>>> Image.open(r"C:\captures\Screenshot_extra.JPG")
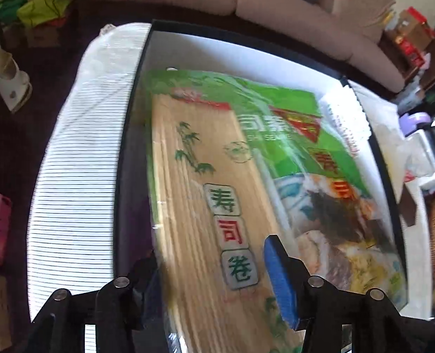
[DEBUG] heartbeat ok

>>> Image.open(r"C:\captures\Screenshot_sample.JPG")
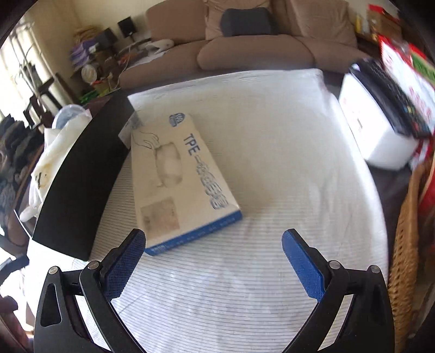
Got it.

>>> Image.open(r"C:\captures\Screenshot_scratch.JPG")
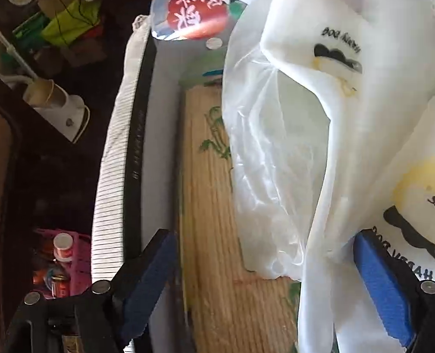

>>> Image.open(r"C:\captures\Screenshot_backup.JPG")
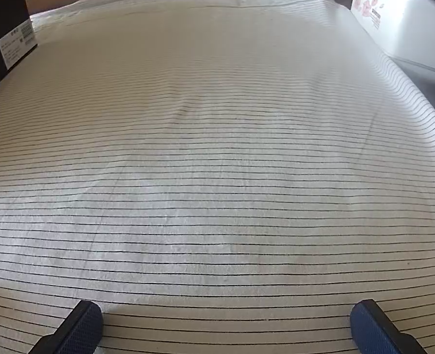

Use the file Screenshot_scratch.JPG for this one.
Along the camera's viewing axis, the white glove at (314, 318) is nine centimetres out.
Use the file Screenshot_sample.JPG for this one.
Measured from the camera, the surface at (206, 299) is fifteen centimetres away.
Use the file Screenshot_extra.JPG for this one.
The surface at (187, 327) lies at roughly nine centimetres from the camera.
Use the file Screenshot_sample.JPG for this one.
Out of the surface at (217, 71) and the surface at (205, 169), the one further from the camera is the surface at (217, 71).
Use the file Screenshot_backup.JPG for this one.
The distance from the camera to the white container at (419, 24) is twenty centimetres.
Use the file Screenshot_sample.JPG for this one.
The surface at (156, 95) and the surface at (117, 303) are fifty-one centimetres apart.
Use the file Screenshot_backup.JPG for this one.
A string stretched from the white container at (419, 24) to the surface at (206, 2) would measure thirty-one centimetres.
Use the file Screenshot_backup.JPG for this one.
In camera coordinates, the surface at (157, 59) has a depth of twenty-seven centimetres.
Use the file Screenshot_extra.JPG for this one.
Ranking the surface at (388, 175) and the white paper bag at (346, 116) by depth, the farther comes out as the white paper bag at (346, 116).
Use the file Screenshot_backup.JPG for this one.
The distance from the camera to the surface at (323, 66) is twenty-five centimetres.
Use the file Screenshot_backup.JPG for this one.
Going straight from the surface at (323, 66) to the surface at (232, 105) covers eleven centimetres.
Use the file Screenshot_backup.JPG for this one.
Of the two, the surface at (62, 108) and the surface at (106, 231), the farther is the surface at (62, 108).
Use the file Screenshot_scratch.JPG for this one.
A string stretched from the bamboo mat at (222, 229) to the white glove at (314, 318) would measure seven centimetres.
